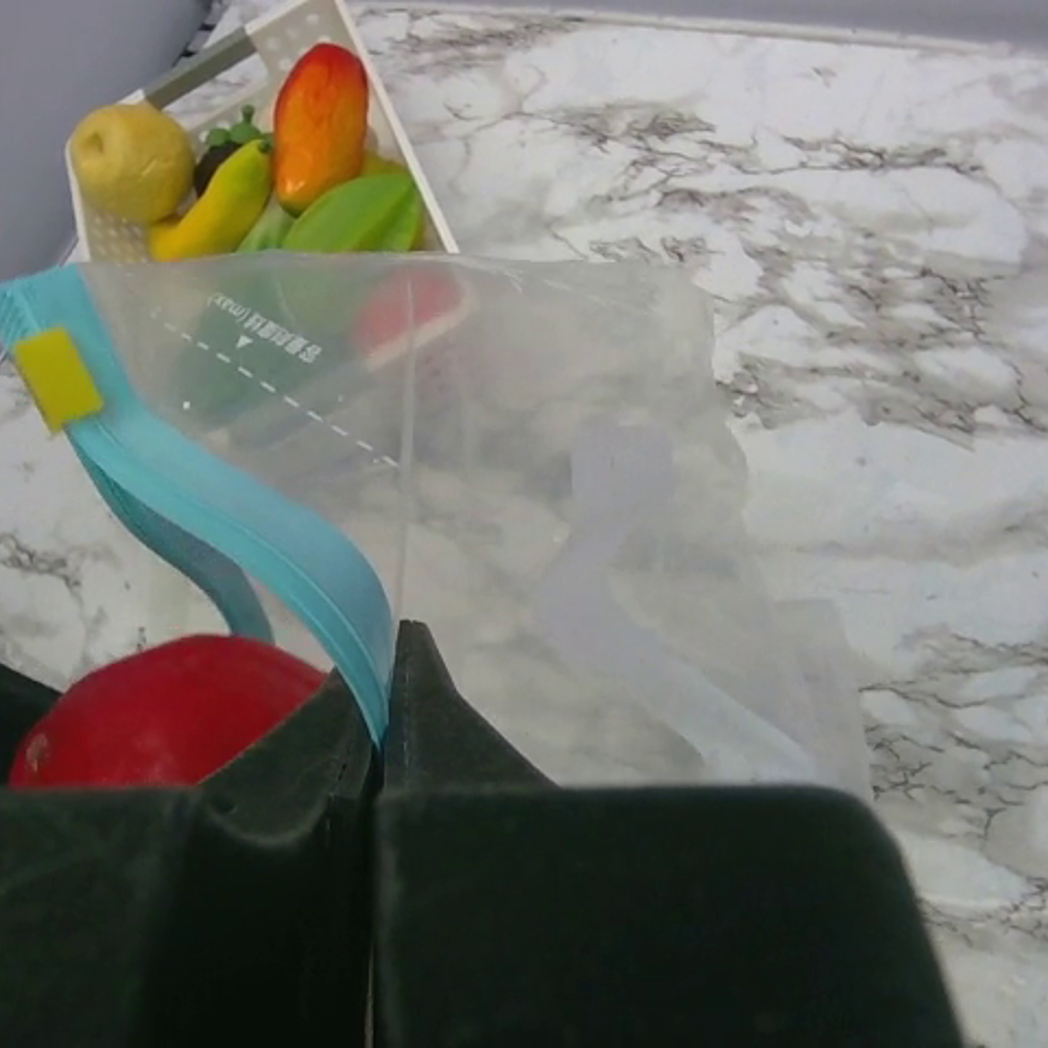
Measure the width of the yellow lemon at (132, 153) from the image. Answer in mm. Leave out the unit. 72
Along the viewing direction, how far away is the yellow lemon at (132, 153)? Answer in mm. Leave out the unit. 520
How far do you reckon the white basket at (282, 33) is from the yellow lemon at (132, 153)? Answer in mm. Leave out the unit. 129
